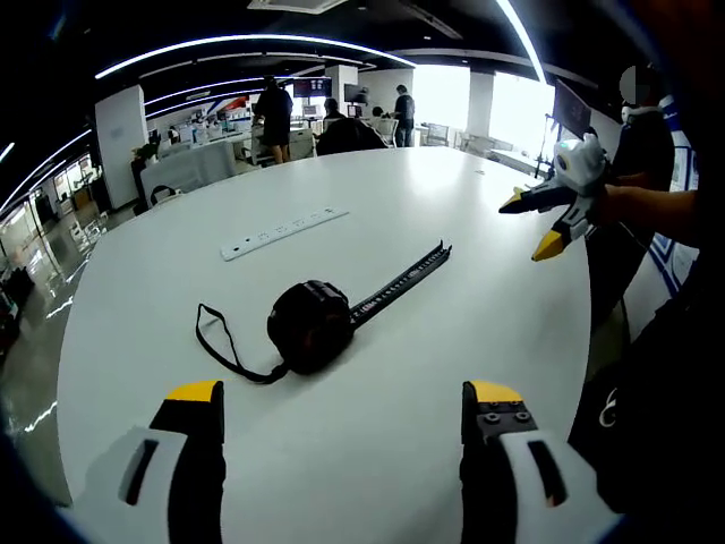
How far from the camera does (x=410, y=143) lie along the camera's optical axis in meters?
3.90

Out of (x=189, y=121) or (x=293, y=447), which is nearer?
(x=293, y=447)

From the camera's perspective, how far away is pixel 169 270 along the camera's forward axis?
14.37 inches

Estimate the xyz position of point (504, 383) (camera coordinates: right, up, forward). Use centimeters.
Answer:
(18.0, -13.1, 21.8)

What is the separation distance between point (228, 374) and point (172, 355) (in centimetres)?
9.4

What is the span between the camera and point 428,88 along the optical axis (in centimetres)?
435.0

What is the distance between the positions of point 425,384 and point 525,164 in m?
3.25

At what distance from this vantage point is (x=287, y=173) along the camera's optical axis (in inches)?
32.58

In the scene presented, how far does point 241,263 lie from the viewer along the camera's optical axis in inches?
15.16

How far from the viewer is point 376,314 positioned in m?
0.31

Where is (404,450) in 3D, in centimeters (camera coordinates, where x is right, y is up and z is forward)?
(4.9, -16.6, 17.3)

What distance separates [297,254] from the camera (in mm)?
409

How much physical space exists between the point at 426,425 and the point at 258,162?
324.4 centimetres

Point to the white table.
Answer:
(454, 204)

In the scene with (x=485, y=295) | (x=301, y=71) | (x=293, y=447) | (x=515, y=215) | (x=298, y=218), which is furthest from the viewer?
(x=301, y=71)

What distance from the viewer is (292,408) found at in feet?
0.67

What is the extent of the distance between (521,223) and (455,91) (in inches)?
220.76

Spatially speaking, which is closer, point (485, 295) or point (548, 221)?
point (485, 295)
